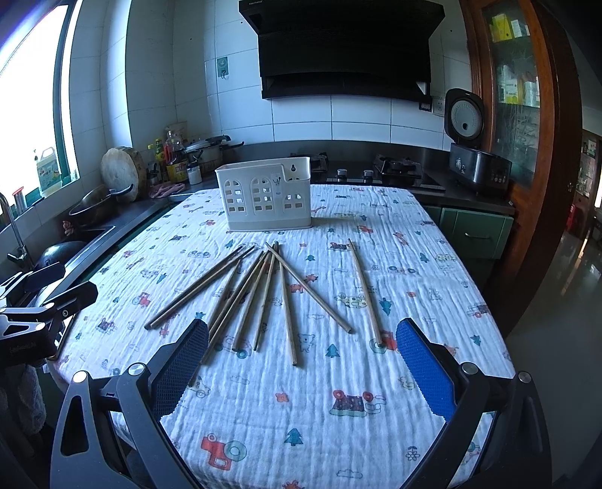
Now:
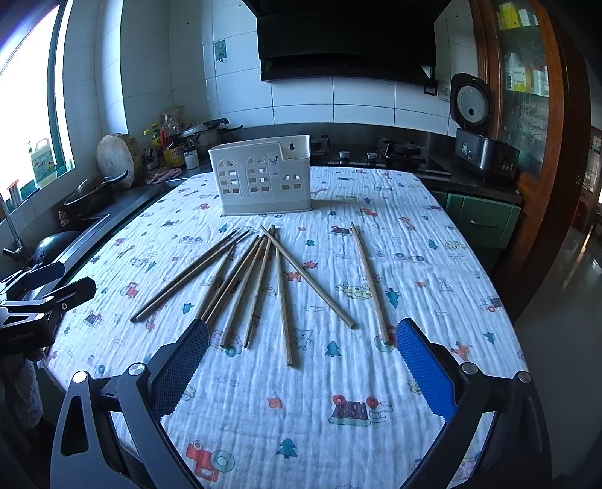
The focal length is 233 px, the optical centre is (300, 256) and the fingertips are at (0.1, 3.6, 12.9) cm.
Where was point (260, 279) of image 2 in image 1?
[266, 290]
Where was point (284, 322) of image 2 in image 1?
[289, 328]
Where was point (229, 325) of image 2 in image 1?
[239, 331]
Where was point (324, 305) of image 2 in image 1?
[324, 313]
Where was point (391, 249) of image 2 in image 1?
[385, 263]
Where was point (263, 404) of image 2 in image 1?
[272, 399]
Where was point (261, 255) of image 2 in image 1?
[266, 269]
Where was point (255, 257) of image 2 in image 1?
[260, 270]
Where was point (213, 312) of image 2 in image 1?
[224, 320]
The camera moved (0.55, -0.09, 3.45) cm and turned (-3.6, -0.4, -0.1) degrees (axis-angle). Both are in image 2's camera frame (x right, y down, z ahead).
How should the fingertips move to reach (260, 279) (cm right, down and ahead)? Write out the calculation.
In image 1: (266, 290)
Lens distortion: small
Without the rotation = (266, 290) rotated by (3.6, 0.4, 0.1) degrees = (268, 275)
Disparity in x = 268 − 260 = 8 px, too small to triangulate
Estimated depth ≈ 29.8 cm
Right of the camera = (x − centre x) × depth ÷ focal length = (260 − 300) × 29.8 ÷ 233 = -5.1 cm
Down from the camera = (y − centre y) × depth ÷ focal length = (279 − 256) × 29.8 ÷ 233 = 2.9 cm
From the fingertips = (right, down, depth) − fingertips = (-5.1, 2.9, 29.8) − (0.1, 3.6, 12.9) = (-5.2, -0.7, 16.9) cm
Would closing now pinch that exact spot? no
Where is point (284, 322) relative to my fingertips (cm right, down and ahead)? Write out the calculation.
In image 1: (289, 328)
Lens distortion: too large to triangulate
Estimated depth ≈ 24.0 cm
Right of the camera ≈ -1.6 cm
Down from the camera ≈ 7.1 cm
From the fingertips = (right, down, depth) − fingertips = (-1.6, 7.1, 24.0) − (0.1, 3.6, 12.9) = (-1.7, 3.5, 11.1) cm
Would closing now pinch that exact spot? no
